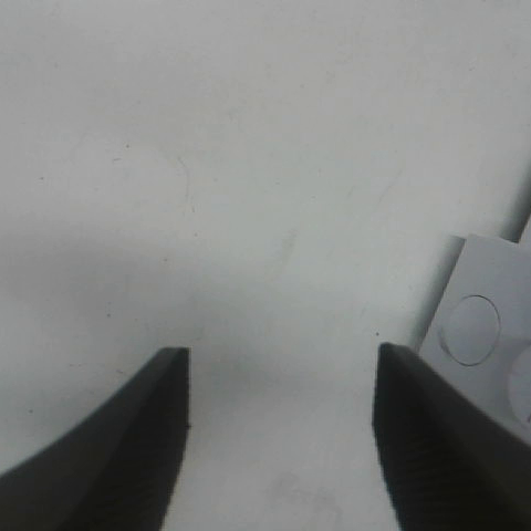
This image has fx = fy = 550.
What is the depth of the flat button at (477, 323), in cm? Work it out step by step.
Physical span ≈ 3.6 cm
Edge pixels: (453, 357), (492, 303)
Span in the image = √((492 − 453)² + (357 − 303)²) = 67 px
Distance from the camera = focal length × physical span ÷ span in the image = 550 × 3.6 ÷ 67 = 29.6 cm
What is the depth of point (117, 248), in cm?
25.6
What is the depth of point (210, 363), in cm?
28.5
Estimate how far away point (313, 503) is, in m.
0.330
